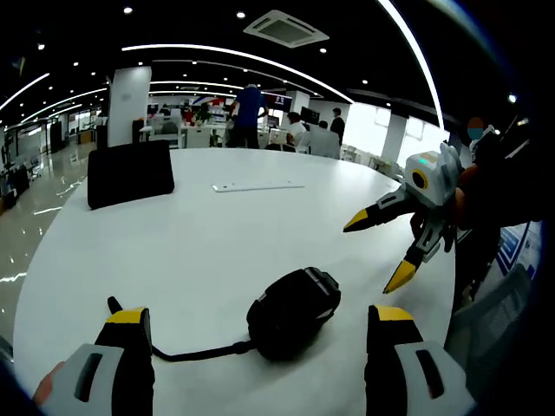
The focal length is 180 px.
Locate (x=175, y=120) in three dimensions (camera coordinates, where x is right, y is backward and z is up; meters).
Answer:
(-1.375, -2.194, 1.474)

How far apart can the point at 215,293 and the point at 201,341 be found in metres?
0.06

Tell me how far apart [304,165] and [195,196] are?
59.8 centimetres

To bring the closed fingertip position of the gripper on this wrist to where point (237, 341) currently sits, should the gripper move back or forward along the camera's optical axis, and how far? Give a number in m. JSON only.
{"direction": "forward", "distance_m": 0.040}

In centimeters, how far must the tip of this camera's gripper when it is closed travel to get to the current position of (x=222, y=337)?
8.9

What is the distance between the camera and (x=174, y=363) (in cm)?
11.9

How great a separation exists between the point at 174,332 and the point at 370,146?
6.55m

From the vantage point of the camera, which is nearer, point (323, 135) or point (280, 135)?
point (323, 135)

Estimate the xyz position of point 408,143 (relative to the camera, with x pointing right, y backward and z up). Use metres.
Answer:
(4.184, -3.989, 2.310)

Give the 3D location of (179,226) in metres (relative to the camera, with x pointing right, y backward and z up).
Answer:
(-0.156, -0.295, -0.010)

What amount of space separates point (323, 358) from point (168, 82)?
720.7 cm

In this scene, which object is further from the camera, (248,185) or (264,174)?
(264,174)

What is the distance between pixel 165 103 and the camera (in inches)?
180.67

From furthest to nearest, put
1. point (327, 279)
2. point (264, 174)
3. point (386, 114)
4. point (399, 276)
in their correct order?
point (386, 114), point (264, 174), point (399, 276), point (327, 279)

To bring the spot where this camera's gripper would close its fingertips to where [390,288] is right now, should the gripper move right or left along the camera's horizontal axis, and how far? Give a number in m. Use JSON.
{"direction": "right", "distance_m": 0.140}

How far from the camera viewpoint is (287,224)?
361mm

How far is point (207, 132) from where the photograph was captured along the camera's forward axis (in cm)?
276.8

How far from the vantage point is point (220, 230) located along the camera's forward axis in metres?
0.31

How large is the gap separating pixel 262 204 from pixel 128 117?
5.14 m

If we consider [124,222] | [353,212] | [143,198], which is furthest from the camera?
[353,212]

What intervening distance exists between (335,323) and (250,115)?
2.77 meters

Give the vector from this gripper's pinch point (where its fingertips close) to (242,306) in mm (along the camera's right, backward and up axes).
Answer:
(-34, -79, -40)

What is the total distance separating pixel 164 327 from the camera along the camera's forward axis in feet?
0.49

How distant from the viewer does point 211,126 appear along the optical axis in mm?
2788

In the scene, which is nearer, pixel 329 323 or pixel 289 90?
pixel 329 323

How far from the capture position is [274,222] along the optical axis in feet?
1.18

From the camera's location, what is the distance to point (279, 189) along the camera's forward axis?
51.8cm
